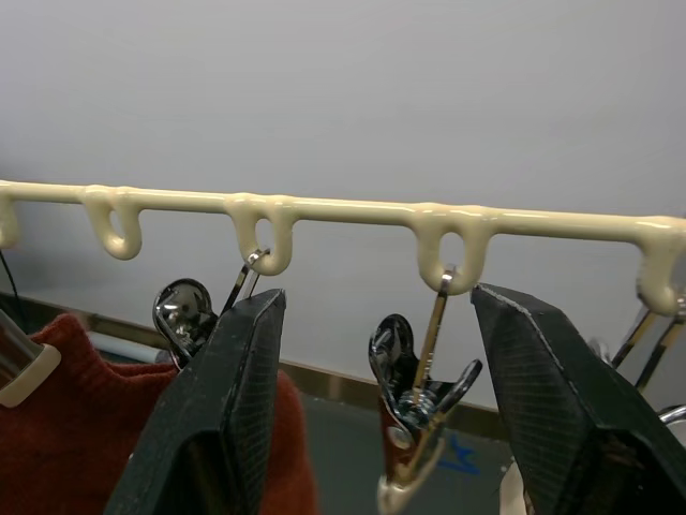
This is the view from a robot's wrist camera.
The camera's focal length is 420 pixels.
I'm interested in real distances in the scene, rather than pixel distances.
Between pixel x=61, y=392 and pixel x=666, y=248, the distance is 176 millimetres.
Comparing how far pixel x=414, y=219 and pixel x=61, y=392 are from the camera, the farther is pixel x=61, y=392.
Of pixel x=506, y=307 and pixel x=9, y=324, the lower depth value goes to pixel x=506, y=307.
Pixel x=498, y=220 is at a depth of 102 millimetres.
